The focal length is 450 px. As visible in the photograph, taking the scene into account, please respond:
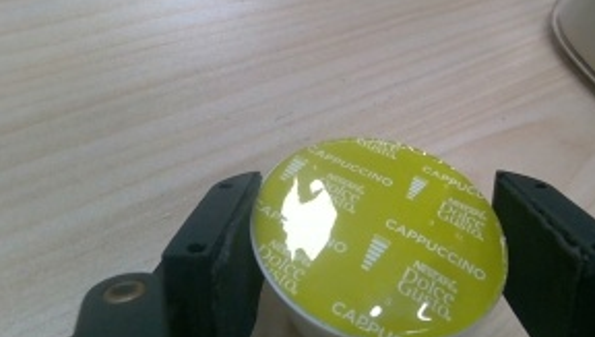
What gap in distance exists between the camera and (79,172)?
5.09 inches

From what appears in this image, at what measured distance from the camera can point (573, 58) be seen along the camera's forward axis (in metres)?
0.185

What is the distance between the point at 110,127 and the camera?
0.454 feet

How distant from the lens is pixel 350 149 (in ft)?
0.305

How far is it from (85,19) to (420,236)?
0.138 meters

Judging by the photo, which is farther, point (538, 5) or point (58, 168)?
point (538, 5)

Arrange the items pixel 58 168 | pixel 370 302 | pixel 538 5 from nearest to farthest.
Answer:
pixel 370 302, pixel 58 168, pixel 538 5

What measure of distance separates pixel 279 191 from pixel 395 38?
117 mm

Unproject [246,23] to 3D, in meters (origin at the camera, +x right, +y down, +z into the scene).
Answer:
(-0.018, -0.054, 0.170)

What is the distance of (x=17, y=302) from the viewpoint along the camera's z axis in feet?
0.361

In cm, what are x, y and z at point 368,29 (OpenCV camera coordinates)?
(2.9, -5.5, 17.9)

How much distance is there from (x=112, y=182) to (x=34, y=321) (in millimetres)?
39

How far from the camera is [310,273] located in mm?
74

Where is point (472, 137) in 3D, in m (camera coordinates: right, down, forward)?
(0.064, -0.011, 0.158)

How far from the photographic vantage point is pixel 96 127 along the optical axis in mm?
138

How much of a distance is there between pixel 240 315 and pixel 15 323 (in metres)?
0.062

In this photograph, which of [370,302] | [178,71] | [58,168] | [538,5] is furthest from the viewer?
[538,5]

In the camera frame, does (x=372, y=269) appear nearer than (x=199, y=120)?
Yes

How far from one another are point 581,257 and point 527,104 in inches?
4.92

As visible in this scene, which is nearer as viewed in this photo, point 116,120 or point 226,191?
point 226,191

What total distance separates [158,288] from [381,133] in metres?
0.104

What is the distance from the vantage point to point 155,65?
0.503ft

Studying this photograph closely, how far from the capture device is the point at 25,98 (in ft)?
0.457
